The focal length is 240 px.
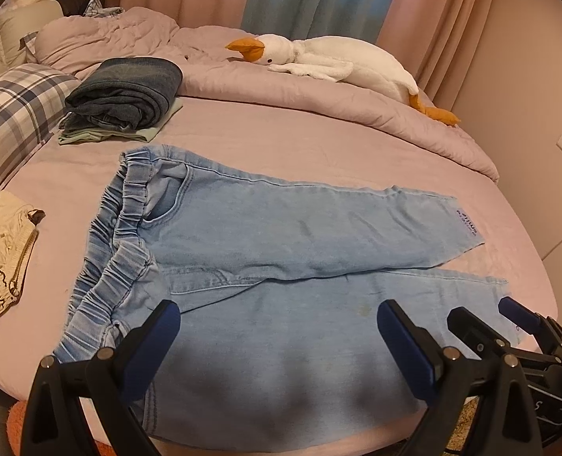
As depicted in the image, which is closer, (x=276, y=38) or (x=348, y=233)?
(x=348, y=233)

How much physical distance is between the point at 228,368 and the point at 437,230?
36.5cm

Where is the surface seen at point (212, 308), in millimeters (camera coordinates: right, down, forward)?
(-60, 70, 198)

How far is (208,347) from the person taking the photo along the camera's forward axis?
17.6 cm

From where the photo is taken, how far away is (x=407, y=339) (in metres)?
0.08

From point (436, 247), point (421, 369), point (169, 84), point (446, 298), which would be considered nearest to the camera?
point (421, 369)

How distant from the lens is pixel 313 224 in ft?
0.95

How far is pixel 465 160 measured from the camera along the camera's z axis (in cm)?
62.7

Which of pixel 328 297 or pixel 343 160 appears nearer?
pixel 328 297

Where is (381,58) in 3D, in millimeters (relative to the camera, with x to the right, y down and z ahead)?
(328, -562, 606)

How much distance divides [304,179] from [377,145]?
0.911 ft

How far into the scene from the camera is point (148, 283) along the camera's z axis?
178mm

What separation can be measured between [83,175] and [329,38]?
2.709 ft

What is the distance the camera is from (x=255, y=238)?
0.834 ft

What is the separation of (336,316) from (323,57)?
2.451 feet

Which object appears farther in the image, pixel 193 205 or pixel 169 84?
pixel 169 84

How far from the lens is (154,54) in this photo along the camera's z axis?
50.6 centimetres

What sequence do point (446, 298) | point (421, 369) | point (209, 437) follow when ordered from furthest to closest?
1. point (446, 298)
2. point (209, 437)
3. point (421, 369)

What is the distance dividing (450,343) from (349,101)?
0.57 metres

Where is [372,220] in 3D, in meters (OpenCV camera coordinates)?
(0.127, -0.011, 0.319)

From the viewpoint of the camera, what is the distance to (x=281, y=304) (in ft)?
0.72

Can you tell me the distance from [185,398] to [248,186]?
0.25m

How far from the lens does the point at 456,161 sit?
0.63 m
